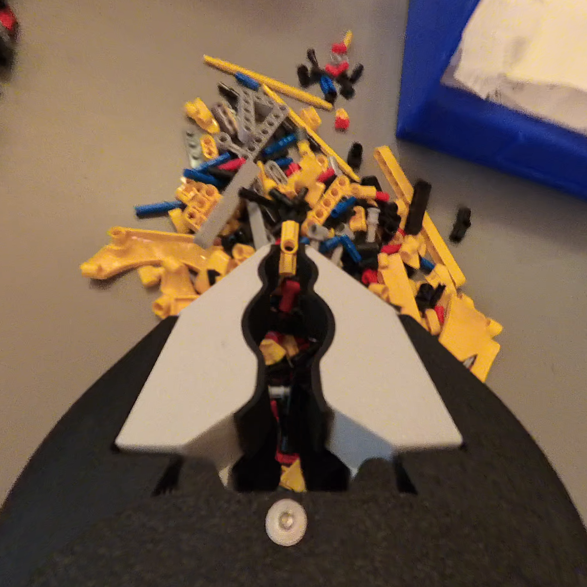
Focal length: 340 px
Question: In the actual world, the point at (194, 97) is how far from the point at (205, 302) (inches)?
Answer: About 6.6 inches apart.

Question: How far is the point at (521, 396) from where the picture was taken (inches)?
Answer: It's roughly 8.1 inches from the lens.

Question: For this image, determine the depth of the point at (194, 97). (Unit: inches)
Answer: The point at (194, 97) sits about 8.2 inches away.

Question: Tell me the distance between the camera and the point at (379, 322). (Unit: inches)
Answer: About 3.7 inches.

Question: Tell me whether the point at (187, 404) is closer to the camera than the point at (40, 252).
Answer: Yes

